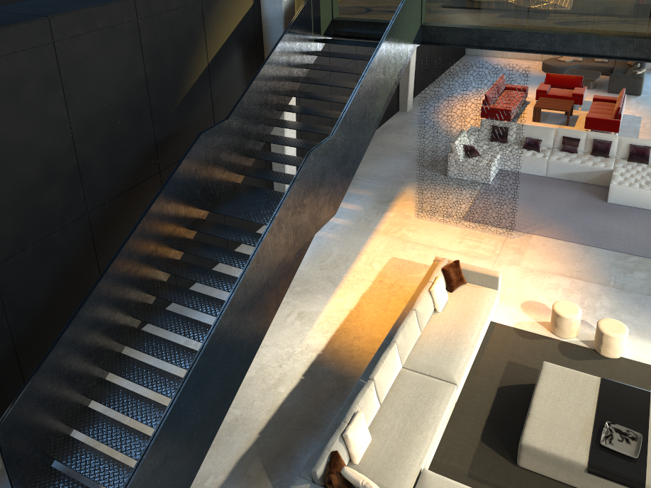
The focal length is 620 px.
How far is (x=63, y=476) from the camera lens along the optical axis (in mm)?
7397

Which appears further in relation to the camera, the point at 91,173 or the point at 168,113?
the point at 168,113

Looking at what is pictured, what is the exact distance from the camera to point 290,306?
33.2ft

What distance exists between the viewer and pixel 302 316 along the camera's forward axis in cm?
991

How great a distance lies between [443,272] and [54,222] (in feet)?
18.1

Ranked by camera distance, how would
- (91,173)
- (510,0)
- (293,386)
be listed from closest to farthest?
(91,173) → (293,386) → (510,0)

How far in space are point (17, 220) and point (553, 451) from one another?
652cm

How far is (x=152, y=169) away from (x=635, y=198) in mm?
9263

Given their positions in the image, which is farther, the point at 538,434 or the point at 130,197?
the point at 130,197

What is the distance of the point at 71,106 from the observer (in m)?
7.47

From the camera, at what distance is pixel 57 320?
26.9 feet

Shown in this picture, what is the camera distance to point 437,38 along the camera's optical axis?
10476 millimetres

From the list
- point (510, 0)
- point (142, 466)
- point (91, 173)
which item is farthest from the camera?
point (510, 0)

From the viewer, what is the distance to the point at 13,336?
7.66 m

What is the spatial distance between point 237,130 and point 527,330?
5.19 meters

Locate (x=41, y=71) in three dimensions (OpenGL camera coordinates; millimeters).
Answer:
(-3299, 1983, -6951)

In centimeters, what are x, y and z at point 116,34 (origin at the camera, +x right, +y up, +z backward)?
(-274, 272, -778)

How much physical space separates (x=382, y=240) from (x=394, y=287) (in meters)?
1.47

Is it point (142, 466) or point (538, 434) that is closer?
point (142, 466)

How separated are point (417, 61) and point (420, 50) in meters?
0.41

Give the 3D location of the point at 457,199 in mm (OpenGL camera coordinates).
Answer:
(2751, 926, -13016)

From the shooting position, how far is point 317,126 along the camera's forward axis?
32.3 feet

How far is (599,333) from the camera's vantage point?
29.1 feet
